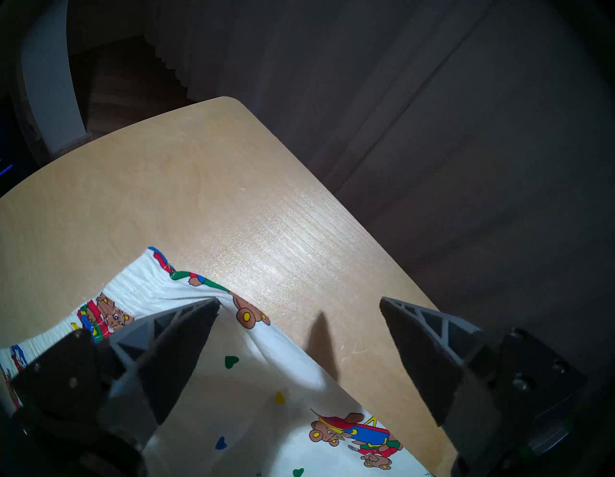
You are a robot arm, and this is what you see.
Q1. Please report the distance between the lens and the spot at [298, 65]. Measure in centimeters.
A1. About 75.9 centimetres.

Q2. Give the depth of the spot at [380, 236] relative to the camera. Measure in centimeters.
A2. About 95.2 centimetres.

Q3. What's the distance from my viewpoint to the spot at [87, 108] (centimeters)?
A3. About 98.3 centimetres.

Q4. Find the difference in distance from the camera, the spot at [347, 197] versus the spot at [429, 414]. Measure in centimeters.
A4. About 75.6 centimetres.

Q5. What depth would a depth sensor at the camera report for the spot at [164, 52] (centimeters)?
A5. About 120.4 centimetres.

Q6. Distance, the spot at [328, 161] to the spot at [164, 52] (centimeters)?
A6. About 130.3 centimetres.

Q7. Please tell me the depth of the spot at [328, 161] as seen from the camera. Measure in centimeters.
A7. About 92.0 centimetres.

